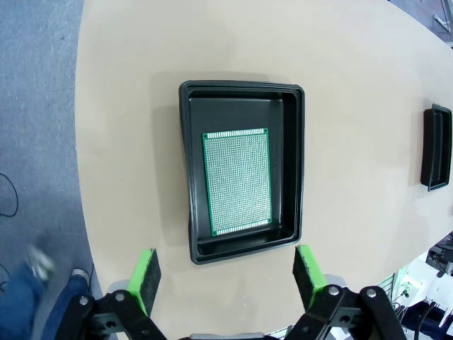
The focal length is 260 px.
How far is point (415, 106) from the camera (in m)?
0.413
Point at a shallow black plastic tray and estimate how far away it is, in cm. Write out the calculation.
Position in the image: (213, 105)
Edge pixels: (241, 81), (241, 255)
Size in the image = 255 − 81 = 174 px
True size ≈ 18.8 cm
Depth = focal length × true size / size in the image = 260 × 18.8 / 174 = 28.1 cm
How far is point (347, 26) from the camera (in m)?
0.321
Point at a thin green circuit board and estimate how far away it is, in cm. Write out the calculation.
Position in the image: (236, 155)
Edge pixels: (235, 131), (243, 230)
Size in the image = √((243 − 235)² + (230 − 131)²) = 99 px
True size ≈ 11.9 cm
Depth = focal length × true size / size in the image = 260 × 11.9 / 99 = 31.3 cm
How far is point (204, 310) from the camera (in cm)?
31.1
